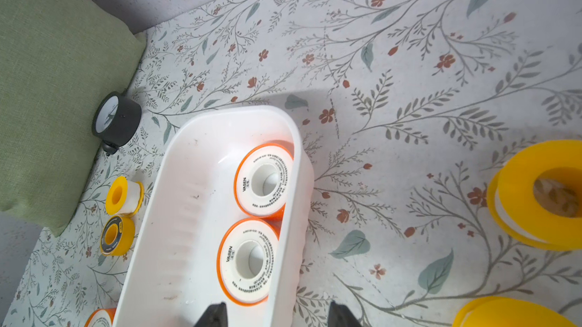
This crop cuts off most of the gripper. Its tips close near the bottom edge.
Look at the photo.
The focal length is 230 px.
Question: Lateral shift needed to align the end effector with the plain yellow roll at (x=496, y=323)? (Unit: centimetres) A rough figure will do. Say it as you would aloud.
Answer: Twelve centimetres to the right.

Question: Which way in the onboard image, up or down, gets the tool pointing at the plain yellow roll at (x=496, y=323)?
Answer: Down.

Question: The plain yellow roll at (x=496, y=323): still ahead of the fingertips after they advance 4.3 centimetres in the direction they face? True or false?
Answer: False.

